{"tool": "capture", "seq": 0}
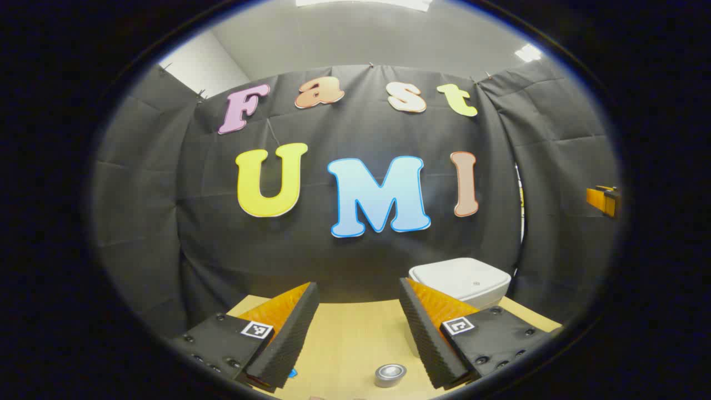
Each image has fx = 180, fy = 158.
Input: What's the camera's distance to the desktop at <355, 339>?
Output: 435 mm
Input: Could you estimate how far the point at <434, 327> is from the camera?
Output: 69 mm
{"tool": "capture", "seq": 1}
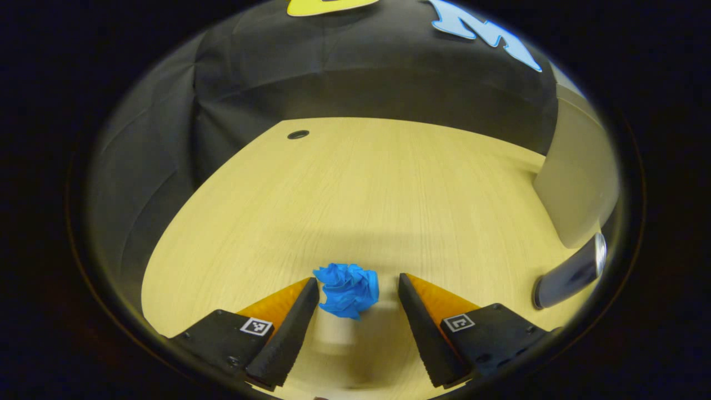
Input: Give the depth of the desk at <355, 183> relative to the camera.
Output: 277 mm
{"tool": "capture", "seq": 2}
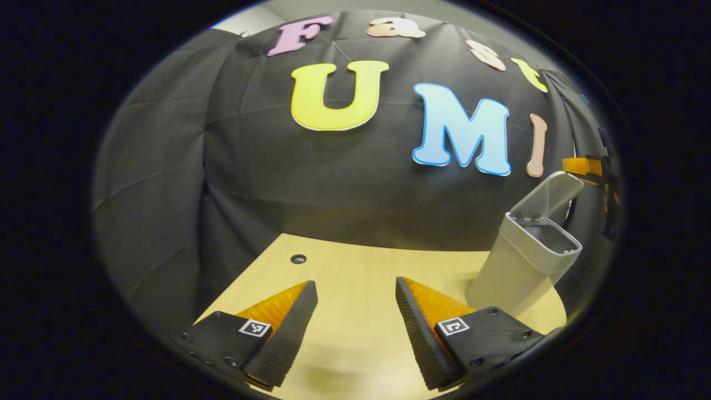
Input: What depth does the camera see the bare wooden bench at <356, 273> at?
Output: 536 mm
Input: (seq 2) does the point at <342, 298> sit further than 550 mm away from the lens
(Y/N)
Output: N
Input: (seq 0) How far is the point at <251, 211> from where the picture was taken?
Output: 646 mm
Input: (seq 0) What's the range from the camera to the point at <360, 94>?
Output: 668 mm
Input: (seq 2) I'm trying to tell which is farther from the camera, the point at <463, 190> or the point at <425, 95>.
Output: the point at <463, 190>
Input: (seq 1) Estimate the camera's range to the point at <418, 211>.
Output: 231 mm
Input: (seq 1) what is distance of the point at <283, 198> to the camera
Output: 262 mm
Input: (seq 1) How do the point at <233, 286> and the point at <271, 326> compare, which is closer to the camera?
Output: the point at <271, 326>
